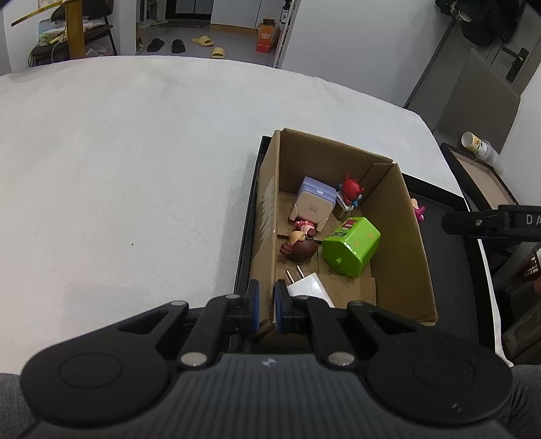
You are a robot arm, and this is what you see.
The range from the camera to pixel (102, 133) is 14 inches.
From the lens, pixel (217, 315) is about 3 inches away.
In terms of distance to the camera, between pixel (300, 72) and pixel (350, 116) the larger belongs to pixel (300, 72).
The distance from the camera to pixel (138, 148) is 13 inches.
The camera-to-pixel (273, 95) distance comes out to 20 inches.
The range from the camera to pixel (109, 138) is 13 inches.
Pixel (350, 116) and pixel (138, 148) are 18 inches apart.
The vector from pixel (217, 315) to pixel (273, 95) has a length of 21 inches.
